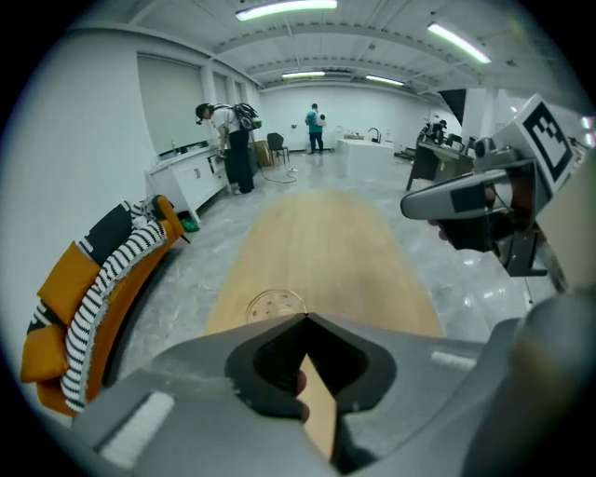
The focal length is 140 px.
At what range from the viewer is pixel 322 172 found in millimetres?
2440

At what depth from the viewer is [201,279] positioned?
864 mm

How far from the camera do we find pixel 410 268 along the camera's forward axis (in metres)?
0.314

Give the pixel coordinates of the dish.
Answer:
(275, 304)

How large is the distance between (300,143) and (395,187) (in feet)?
13.157

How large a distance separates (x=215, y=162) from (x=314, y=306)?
223.1 cm

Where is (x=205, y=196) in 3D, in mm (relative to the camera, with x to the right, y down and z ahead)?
(-1240, -584, 1527)

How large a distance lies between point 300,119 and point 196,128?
3.494 metres

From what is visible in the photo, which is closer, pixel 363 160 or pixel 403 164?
pixel 363 160

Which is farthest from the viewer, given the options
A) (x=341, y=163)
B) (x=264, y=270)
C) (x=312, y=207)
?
(x=341, y=163)

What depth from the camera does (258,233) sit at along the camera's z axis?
46.0 centimetres

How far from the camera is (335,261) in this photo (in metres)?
0.355

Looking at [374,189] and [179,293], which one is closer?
[179,293]

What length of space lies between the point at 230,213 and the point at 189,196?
51.1cm

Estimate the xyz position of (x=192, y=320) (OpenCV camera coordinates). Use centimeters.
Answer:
(-65.5, 46.6, 63.9)

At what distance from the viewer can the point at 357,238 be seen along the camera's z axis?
412 mm

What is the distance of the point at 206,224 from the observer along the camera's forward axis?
140.6cm

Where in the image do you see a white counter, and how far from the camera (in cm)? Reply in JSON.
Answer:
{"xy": [186, 182], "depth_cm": 120.1}

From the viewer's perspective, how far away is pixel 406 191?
1.750m
